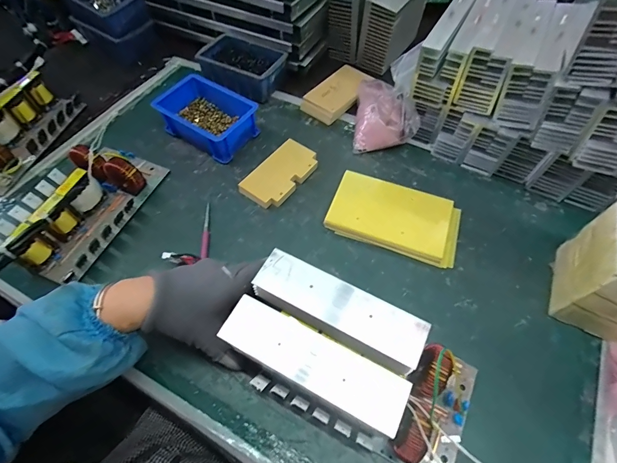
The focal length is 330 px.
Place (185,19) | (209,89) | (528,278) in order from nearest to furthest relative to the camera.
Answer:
(528,278)
(209,89)
(185,19)

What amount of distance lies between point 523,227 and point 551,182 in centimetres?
7.9

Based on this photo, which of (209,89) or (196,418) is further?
(209,89)

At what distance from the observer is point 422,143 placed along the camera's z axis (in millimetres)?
551

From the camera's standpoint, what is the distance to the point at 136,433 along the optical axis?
0.490m

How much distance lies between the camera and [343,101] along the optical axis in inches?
22.68

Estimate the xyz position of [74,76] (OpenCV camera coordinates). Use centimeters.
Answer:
(-48.0, -31.8, 68.0)

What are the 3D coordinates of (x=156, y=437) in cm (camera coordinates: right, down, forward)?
(-21.4, 29.0, 46.7)

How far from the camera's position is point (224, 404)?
35.2 centimetres

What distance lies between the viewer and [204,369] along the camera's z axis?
0.373m

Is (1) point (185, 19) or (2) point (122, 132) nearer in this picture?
(2) point (122, 132)

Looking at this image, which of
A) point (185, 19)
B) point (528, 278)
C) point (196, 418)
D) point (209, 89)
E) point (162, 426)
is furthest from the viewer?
point (185, 19)

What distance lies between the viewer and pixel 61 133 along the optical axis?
1.875 feet

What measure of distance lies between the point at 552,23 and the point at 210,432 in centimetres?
63.9

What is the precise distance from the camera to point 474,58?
1.371 feet

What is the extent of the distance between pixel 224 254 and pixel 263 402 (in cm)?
18.8

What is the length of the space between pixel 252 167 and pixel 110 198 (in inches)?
8.35

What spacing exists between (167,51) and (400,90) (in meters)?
0.523

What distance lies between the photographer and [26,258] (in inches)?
15.98

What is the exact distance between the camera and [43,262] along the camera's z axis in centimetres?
42.5

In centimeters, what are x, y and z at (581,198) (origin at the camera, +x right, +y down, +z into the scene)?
(39.0, -4.7, 47.4)

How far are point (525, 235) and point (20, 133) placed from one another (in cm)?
80.1

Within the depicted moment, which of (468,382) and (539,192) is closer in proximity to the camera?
(468,382)
